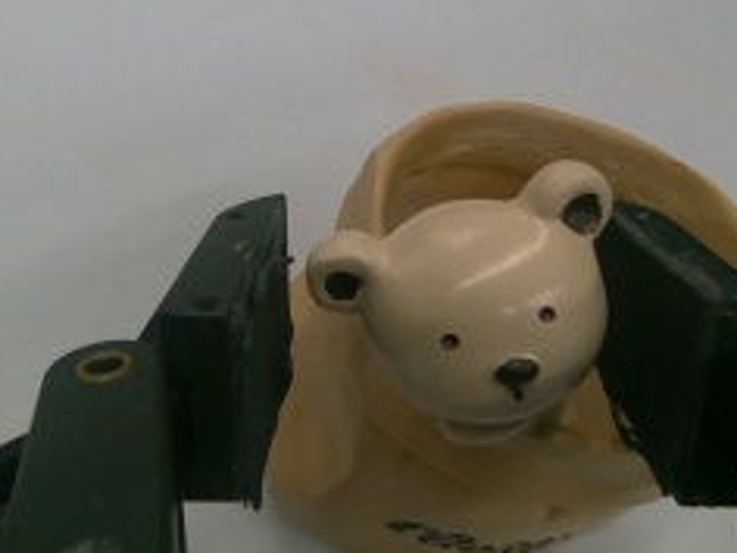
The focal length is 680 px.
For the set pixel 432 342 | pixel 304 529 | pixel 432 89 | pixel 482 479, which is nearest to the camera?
pixel 432 342

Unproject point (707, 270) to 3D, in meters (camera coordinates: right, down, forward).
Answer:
(0.038, -0.001, 0.077)

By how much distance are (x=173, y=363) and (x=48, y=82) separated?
16.0 centimetres

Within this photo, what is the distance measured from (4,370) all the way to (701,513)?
0.177 meters

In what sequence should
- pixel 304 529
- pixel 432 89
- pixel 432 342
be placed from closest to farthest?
pixel 432 342 → pixel 304 529 → pixel 432 89

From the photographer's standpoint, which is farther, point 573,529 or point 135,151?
point 135,151

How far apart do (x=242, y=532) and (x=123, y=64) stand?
0.145m

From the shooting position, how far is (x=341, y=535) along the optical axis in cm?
12.6

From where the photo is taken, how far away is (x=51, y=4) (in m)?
0.215

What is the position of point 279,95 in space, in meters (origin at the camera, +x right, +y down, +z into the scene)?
(-0.029, -0.060, 0.220)

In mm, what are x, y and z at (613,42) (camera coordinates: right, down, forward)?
(106, -101, 288)

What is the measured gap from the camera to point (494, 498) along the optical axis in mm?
93

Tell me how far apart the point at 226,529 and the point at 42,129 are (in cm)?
12.1

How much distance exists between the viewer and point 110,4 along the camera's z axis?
22.1 centimetres

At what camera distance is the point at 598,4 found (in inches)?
11.83

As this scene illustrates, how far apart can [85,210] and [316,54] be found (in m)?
0.100

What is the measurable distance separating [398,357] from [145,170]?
14.5cm

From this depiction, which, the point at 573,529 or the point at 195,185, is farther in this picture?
the point at 195,185

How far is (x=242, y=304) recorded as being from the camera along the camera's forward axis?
0.075 metres

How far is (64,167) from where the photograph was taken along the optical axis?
0.185 m

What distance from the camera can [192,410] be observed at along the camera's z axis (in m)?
0.074

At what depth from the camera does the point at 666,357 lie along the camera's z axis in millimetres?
78

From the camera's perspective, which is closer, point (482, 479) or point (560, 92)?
point (482, 479)
